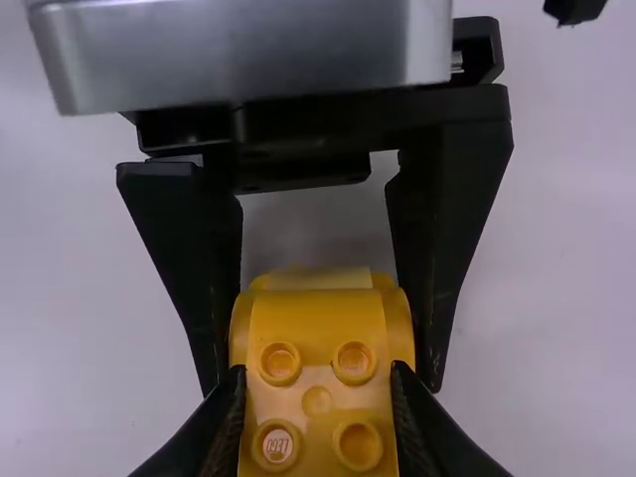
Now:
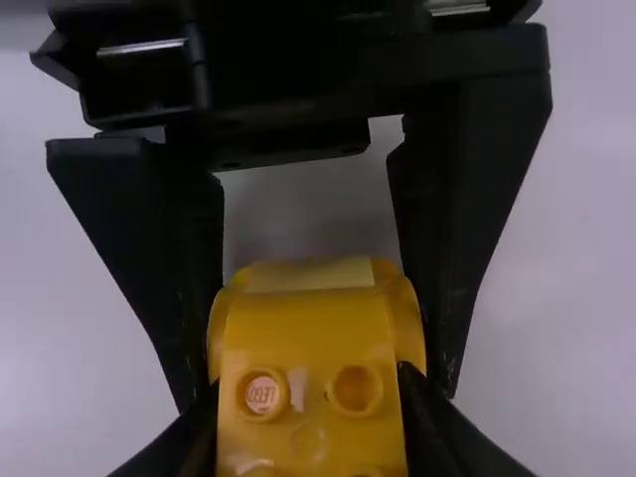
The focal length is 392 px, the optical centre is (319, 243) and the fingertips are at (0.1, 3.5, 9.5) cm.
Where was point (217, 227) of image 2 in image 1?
[237, 241]
